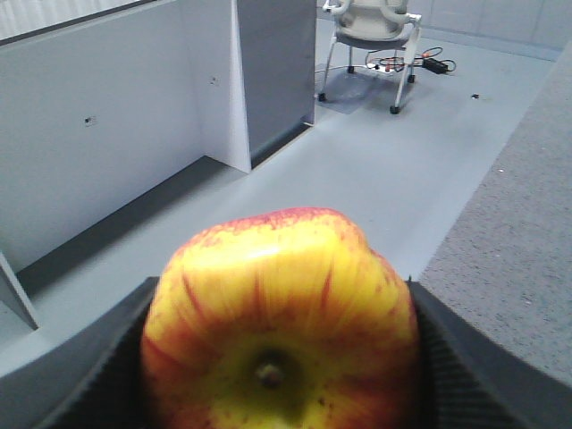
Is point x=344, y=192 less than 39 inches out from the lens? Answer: no
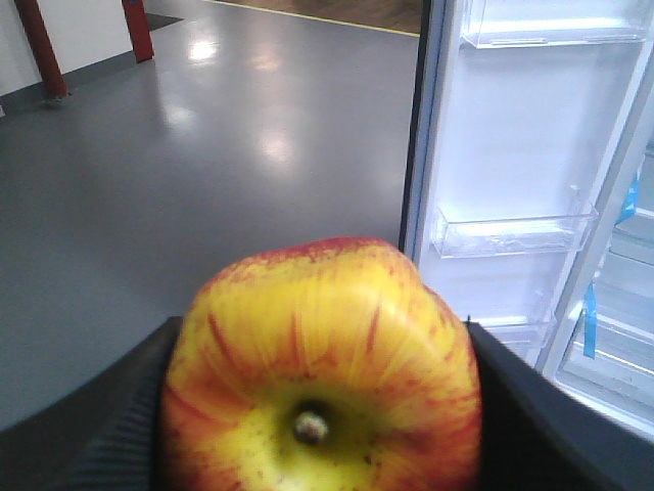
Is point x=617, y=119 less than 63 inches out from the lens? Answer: yes
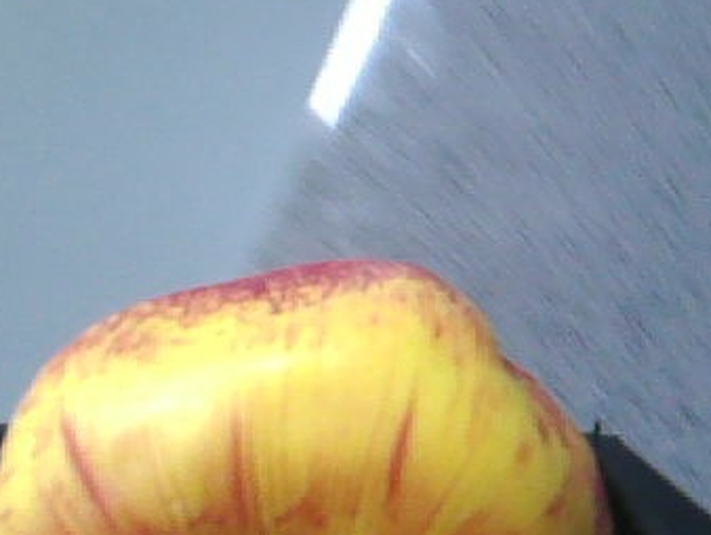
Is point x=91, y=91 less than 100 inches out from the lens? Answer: yes
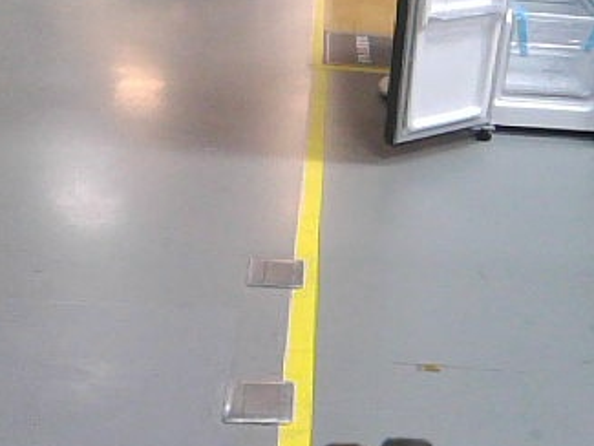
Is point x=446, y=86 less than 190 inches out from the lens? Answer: yes
